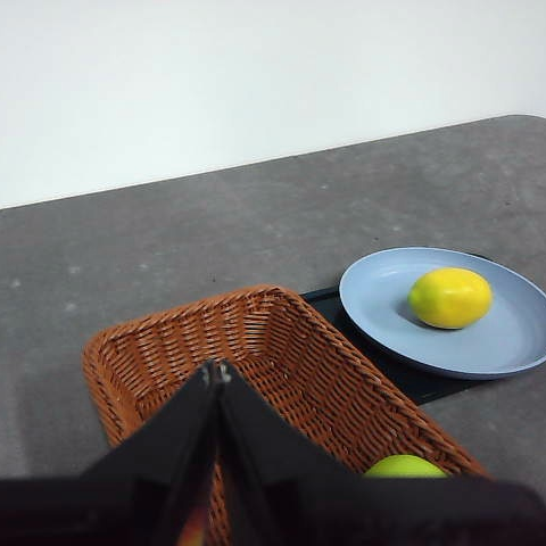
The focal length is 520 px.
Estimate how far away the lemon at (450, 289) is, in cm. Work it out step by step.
Real size ~ 5.8 cm
Opposite edges: (450, 267), (450, 329)
Apparent size = 329 - 267 = 62 px
Depth = focal length * real size / apparent size = 520 * 5.8 / 62 = 48.6 cm
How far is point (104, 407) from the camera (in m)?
0.35
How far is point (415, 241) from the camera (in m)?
0.66
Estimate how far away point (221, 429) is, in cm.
11.0
